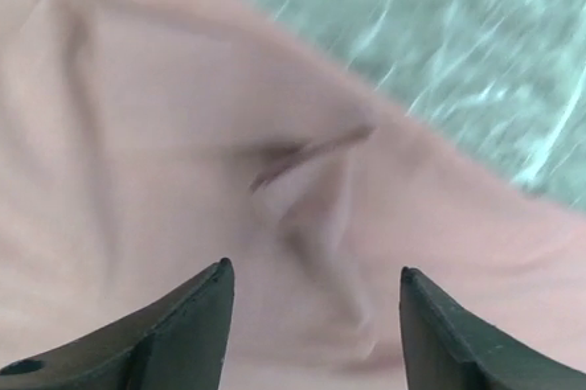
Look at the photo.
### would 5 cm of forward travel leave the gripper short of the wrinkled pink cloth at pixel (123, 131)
Yes

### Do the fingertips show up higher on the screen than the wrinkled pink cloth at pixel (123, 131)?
No

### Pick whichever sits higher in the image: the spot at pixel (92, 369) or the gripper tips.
The gripper tips

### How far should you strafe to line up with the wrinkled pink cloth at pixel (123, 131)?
Left: 7.9 cm

